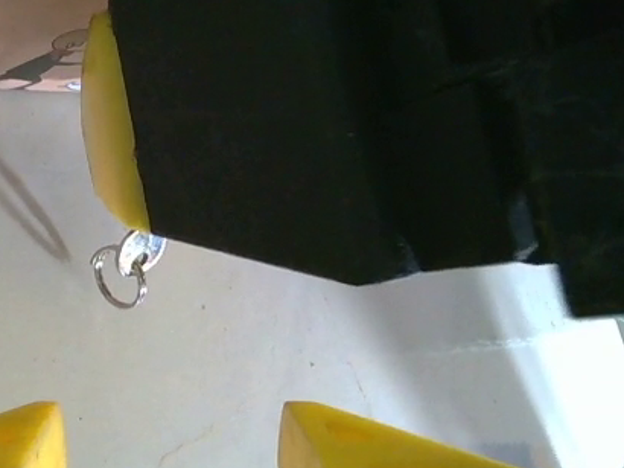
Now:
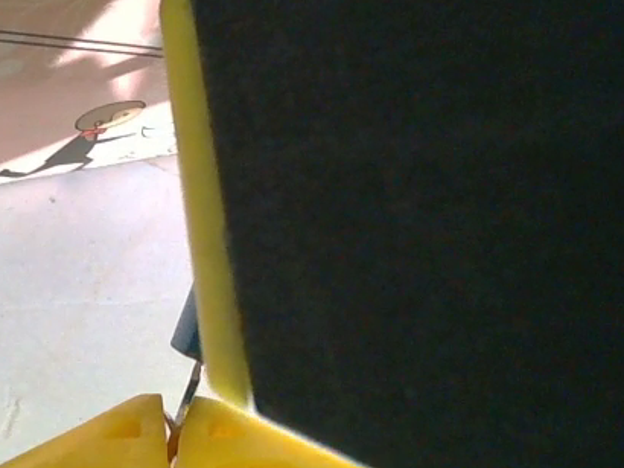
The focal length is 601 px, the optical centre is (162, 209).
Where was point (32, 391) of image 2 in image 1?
out of view
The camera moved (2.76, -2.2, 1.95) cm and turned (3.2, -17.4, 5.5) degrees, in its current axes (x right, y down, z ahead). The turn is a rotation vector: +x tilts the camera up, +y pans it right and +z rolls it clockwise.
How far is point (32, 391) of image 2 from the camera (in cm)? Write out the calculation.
Same point in image 1: out of view, so can't triangulate
Estimated depth ~ 12.0 cm
